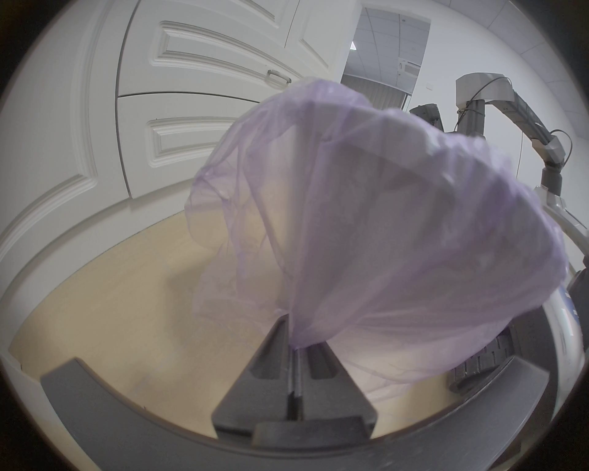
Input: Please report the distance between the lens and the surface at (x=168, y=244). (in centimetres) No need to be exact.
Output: 26 centimetres
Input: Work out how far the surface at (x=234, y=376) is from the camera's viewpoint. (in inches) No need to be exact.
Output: 6 inches
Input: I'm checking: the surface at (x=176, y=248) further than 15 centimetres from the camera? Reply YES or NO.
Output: YES
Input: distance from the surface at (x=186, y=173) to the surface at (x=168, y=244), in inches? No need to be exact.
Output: 6 inches
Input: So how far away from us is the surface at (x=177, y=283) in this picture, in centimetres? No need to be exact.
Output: 21 centimetres
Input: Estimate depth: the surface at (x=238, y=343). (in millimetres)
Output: 174 millimetres
